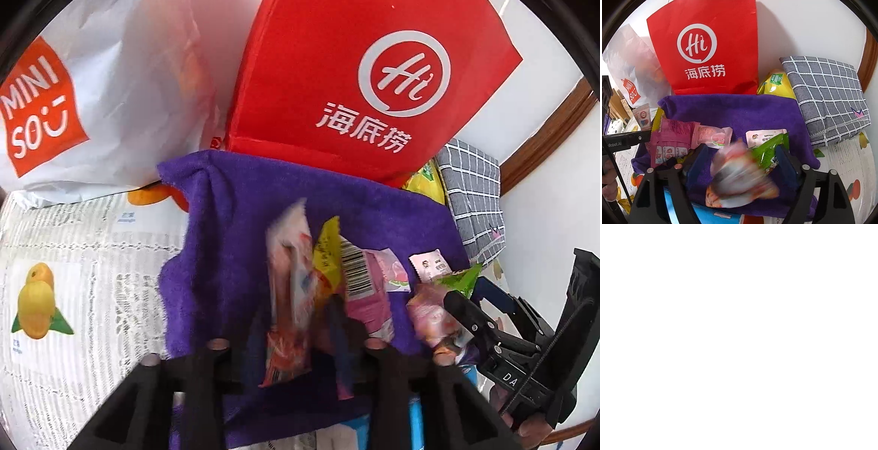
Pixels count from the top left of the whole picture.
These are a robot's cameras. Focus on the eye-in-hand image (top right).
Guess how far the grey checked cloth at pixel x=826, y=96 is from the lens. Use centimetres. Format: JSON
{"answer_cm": 19.2}
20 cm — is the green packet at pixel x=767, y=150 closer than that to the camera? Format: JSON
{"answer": true}
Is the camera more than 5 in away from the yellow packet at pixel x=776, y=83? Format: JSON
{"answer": true}
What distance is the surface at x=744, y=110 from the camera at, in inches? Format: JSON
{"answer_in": 9.0}
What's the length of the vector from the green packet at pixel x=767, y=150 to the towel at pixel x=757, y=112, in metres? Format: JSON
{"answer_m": 0.113}
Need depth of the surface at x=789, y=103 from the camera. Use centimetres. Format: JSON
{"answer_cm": 20.0}
